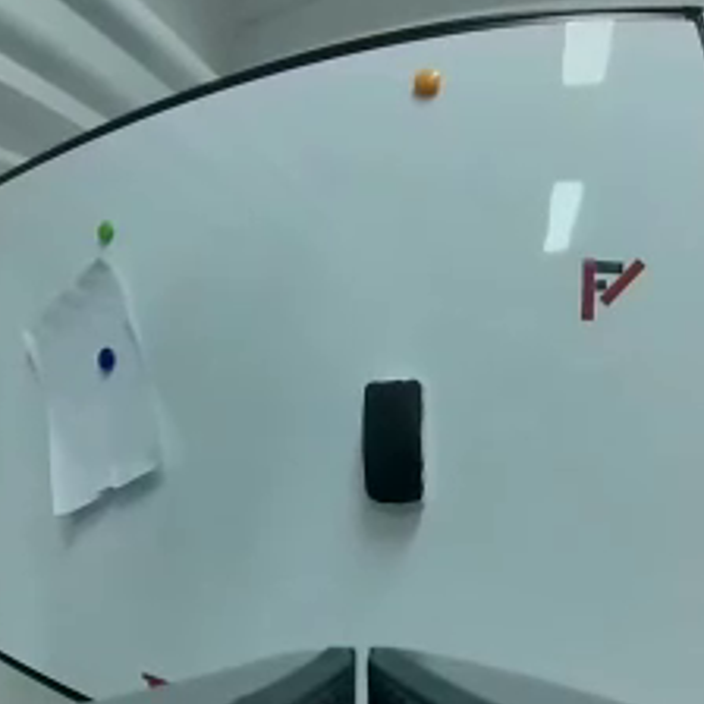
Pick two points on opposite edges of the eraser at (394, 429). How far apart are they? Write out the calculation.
True span: about 11.5 cm
Endpoints: (394, 378), (394, 504)
Span in the image = 504 - 378 = 126 px
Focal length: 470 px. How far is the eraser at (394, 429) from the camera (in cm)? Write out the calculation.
Depth = focal length * true span / span in the image = 470 * 11.5 / 126 = 42.9 cm
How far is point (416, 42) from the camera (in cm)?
46.8
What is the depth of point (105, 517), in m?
0.590
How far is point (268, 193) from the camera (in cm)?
52.2
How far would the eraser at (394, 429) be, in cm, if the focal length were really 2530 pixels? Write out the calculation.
Depth = focal length * true span / span in the image = 2530 * 11.5 / 126 = 230.9 cm
